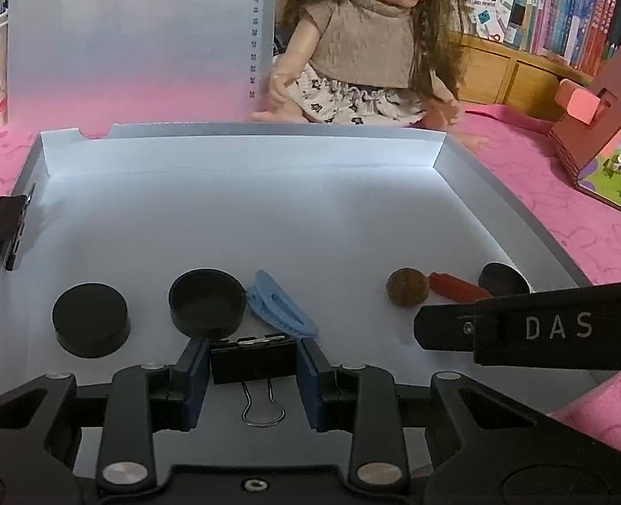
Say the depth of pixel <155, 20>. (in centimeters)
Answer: 29.4 centimeters
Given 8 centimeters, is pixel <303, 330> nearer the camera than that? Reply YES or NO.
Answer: NO
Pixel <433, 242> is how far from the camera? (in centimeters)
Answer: 26.7 centimeters
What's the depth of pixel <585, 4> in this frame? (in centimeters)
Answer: 49.2 centimeters
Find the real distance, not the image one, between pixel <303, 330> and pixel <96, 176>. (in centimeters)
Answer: 16.5 centimeters
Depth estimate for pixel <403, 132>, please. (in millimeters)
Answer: 318 millimeters
